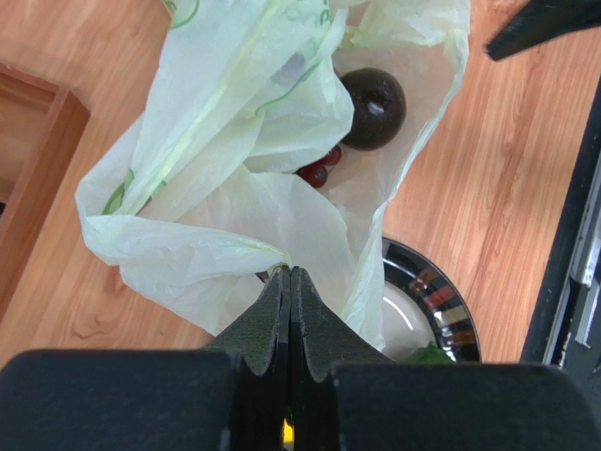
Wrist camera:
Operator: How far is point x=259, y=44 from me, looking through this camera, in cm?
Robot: Around 21.1 centimeters.
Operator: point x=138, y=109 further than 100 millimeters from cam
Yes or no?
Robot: Yes.
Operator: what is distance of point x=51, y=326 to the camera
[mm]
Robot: Around 311 millimeters.
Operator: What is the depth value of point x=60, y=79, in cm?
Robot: Around 33.1 centimeters.
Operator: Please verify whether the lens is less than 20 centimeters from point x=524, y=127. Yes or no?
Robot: No.
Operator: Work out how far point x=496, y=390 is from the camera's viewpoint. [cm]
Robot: Around 3.1 centimeters.
